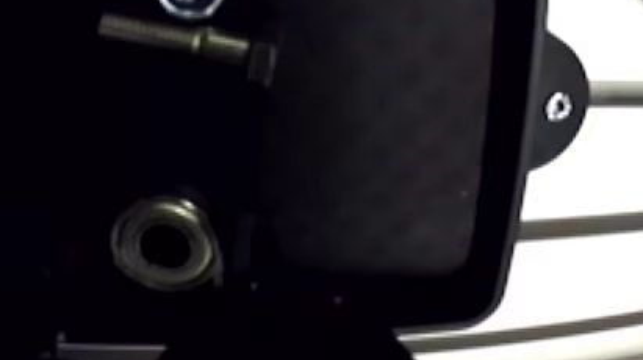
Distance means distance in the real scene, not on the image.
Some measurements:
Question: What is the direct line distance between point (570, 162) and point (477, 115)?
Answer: Roughly 4.3 centimetres.

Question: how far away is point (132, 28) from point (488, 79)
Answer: Around 9.8 centimetres.

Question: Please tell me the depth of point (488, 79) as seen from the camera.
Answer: Close to 16.5 centimetres.

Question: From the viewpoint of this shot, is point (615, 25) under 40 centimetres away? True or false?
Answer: True

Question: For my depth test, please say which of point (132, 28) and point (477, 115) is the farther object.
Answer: point (477, 115)

